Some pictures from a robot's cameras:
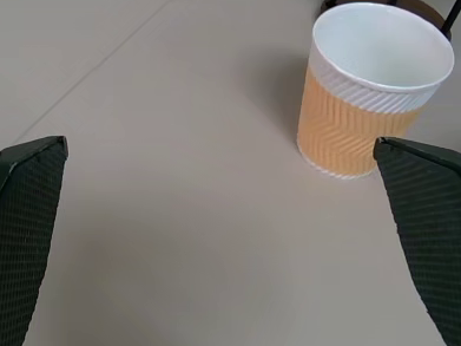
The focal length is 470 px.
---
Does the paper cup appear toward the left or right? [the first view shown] Right.
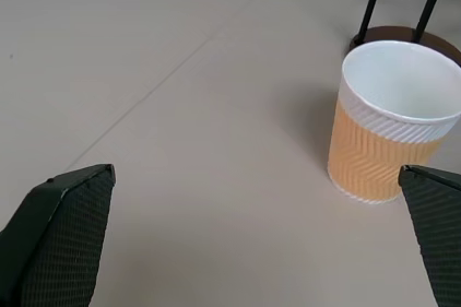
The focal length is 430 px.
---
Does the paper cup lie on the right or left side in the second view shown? Right.
